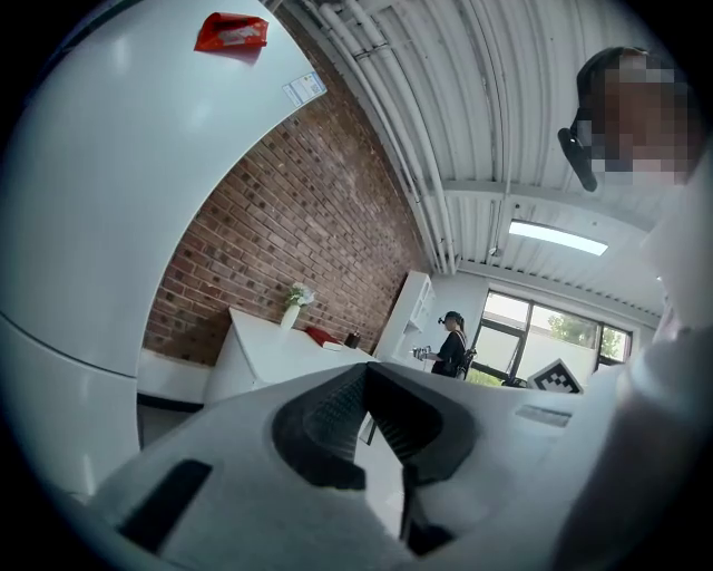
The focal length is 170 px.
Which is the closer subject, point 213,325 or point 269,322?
point 213,325

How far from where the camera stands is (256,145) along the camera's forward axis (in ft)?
2.227

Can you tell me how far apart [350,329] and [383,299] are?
60.8 centimetres

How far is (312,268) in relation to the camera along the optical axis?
119.1 centimetres

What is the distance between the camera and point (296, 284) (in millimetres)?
1007

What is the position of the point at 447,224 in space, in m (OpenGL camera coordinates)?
(1.105, 0.756, -1.984)

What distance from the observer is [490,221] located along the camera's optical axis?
1.977m

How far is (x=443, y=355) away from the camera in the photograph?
174.6cm

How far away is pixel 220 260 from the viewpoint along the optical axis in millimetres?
724

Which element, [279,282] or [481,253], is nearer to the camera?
[279,282]

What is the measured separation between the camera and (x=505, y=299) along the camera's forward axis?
9.137 feet

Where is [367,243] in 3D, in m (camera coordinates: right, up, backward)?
(0.054, 0.379, -1.587)

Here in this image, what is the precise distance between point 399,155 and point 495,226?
175.2 cm

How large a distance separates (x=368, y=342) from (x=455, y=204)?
7.311 ft

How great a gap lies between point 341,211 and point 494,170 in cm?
172.2

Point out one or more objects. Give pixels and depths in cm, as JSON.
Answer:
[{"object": "desk", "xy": [274, 350], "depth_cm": 65.6}]

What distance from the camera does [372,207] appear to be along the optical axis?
1519mm

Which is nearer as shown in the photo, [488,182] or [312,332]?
[312,332]
